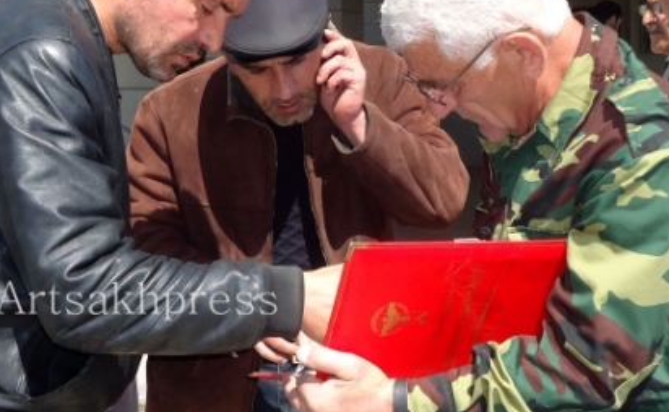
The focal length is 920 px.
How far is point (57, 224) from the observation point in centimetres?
144

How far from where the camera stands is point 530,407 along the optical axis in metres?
1.32

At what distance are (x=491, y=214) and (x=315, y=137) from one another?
624 millimetres

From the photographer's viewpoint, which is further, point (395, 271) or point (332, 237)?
point (332, 237)

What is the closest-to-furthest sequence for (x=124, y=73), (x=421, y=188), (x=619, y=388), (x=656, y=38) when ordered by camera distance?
(x=619, y=388), (x=421, y=188), (x=656, y=38), (x=124, y=73)

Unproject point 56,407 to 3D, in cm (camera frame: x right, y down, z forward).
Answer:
(-50, 36, 166)

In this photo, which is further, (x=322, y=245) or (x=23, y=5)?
(x=322, y=245)

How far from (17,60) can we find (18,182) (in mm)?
209

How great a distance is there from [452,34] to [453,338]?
490 mm

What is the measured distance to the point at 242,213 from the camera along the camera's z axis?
2.18 meters

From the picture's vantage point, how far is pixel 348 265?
4.35 ft

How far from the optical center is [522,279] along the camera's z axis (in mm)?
1386

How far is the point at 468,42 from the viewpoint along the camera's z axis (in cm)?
139

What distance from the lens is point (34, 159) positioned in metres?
1.45

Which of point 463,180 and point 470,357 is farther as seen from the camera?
point 463,180

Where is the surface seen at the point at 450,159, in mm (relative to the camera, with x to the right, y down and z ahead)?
(282, -112, 2221)

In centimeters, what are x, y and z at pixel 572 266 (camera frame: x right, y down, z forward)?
(34, 9, 130)

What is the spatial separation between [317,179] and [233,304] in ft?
2.23

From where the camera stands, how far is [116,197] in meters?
1.59

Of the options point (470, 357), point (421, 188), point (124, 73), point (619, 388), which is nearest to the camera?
point (619, 388)

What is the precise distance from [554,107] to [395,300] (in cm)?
39

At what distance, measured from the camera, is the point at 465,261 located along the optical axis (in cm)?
135

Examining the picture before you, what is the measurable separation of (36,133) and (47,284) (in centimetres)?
24
